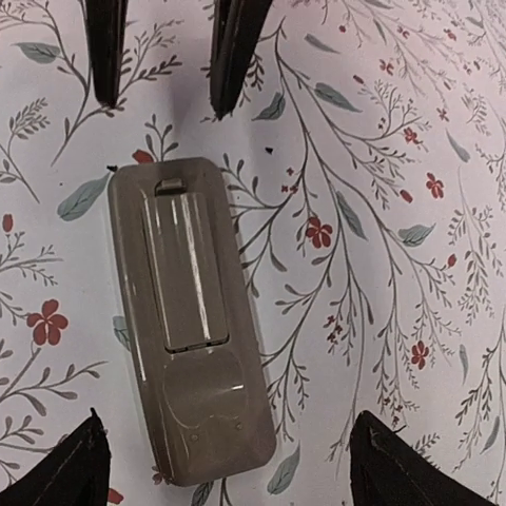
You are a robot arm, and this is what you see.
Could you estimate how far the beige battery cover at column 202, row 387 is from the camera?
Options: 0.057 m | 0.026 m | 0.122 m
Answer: 0.122 m
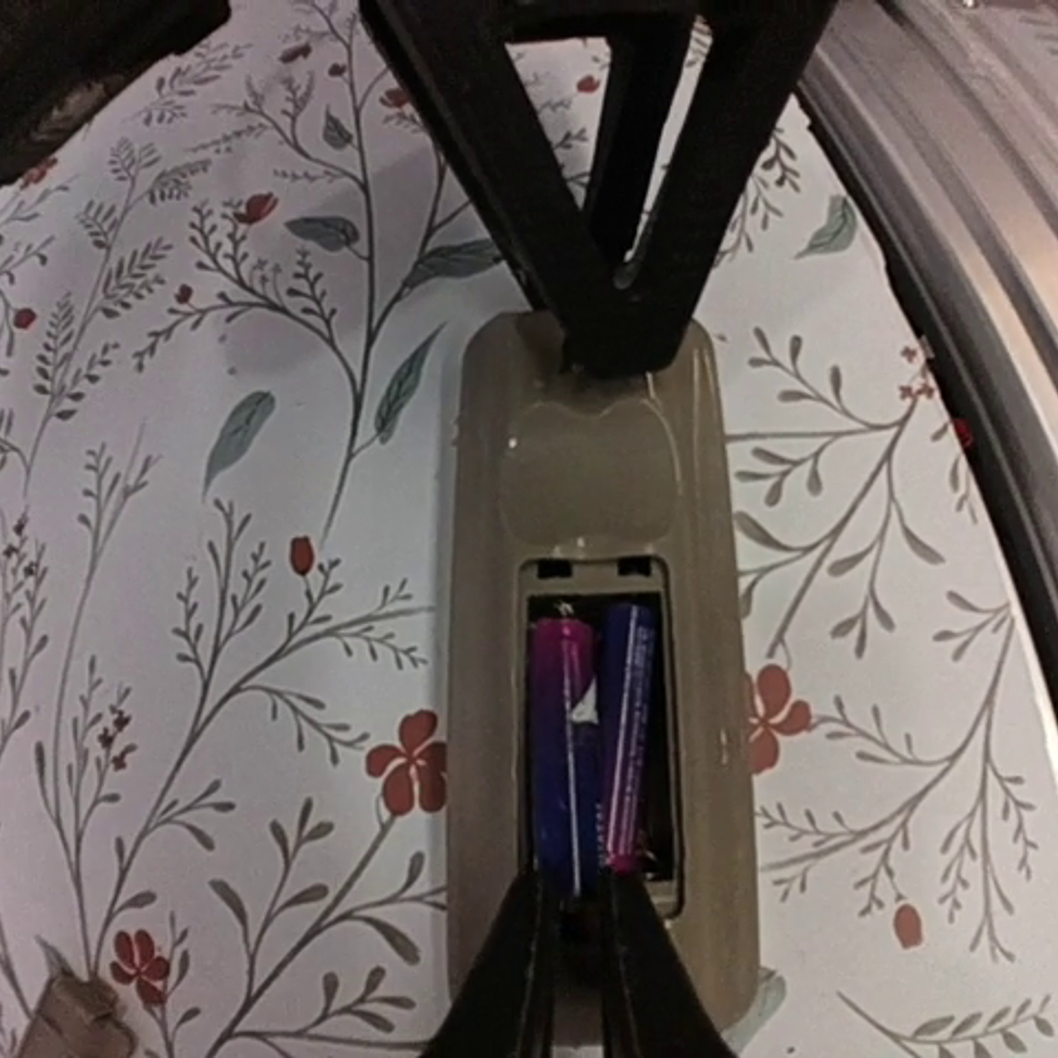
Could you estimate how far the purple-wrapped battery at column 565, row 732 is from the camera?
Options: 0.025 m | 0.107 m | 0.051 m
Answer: 0.107 m
